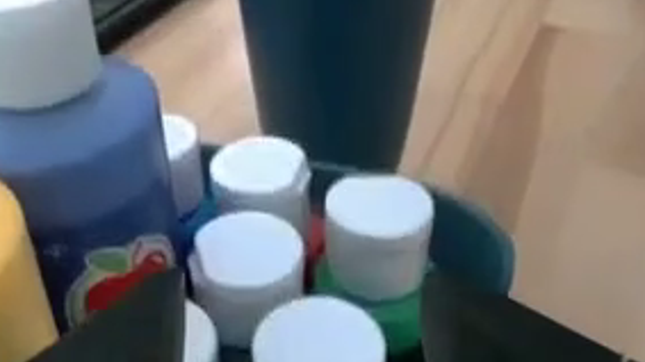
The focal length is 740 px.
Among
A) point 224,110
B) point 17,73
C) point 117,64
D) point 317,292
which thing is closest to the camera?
point 17,73

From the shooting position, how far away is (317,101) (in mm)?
293

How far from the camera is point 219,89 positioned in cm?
43.7

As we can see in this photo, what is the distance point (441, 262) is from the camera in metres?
0.227

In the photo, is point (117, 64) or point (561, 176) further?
point (561, 176)

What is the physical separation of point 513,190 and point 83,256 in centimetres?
25.1

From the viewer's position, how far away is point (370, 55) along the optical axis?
0.282 metres

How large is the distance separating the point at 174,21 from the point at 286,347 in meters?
0.409

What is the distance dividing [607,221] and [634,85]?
13.3 cm

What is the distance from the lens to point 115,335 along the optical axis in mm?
80

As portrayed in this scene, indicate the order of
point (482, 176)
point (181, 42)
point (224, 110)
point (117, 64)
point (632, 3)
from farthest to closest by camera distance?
point (632, 3) → point (181, 42) → point (224, 110) → point (482, 176) → point (117, 64)

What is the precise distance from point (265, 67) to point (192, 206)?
3.88 inches

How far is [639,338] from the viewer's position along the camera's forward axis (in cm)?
28.7

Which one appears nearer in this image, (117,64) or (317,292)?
(117,64)

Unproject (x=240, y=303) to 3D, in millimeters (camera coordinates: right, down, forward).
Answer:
(-18, 27, 162)

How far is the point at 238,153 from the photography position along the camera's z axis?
20.3 centimetres

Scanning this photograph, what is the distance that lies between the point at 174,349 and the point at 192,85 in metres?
0.365

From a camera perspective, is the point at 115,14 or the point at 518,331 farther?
the point at 115,14

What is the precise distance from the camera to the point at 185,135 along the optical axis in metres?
0.211

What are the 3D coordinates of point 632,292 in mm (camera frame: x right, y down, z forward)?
(121, 44, 307)

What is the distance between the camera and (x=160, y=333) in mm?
85

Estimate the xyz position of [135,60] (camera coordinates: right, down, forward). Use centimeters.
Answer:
(-12.2, -7.8, 46.8)

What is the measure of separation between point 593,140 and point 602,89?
0.057m
